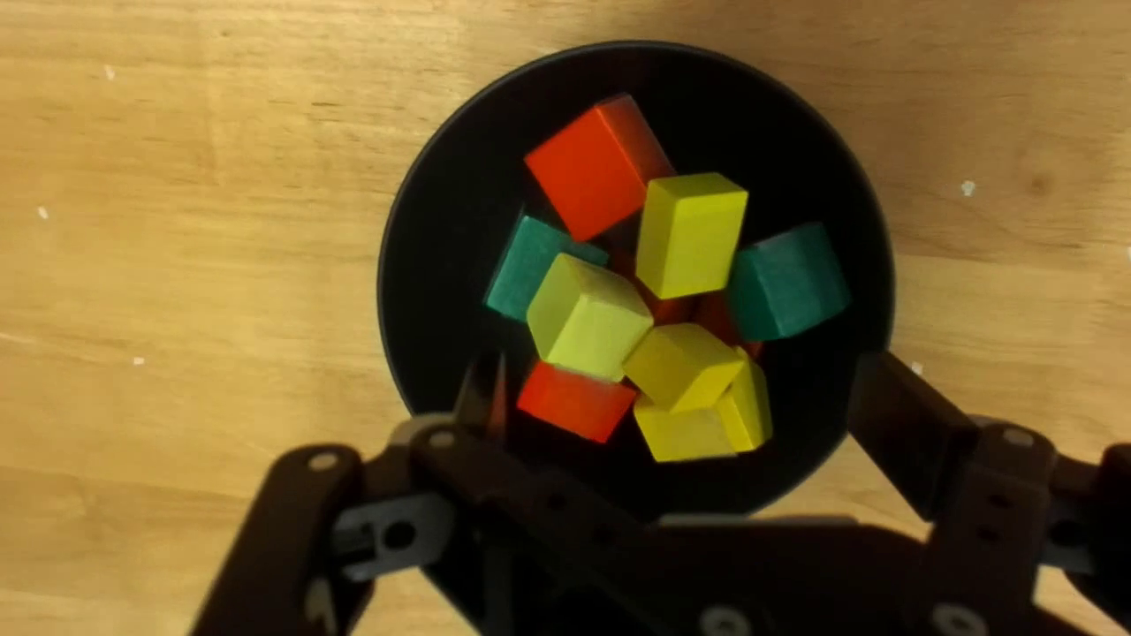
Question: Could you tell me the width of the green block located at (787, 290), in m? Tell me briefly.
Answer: Around 0.039 m, I'd say.

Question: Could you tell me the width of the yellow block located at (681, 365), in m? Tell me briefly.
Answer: Around 0.032 m, I'd say.

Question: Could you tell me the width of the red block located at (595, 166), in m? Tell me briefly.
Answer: Around 0.042 m, I'd say.

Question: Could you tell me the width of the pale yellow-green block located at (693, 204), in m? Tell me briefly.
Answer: Around 0.032 m, I'd say.

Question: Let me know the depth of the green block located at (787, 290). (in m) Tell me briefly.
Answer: I'd estimate 0.219 m.

